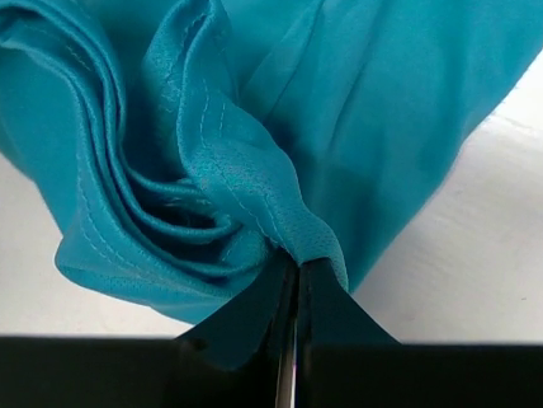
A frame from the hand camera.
Operator: Of the surface at x=117, y=318 and the surface at x=423, y=173, is the latter farther from the camera? Write 1 for yes and 0 for no.
Robot: 0
Operator: Which one is more distant from the lens: the surface at x=490, y=69 or the surface at x=341, y=295?
Robot: the surface at x=490, y=69
Operator: If I drew a straight line from the surface at x=490, y=69 to the surface at x=193, y=282, how long would it be, in meters?
Robot: about 0.151 metres
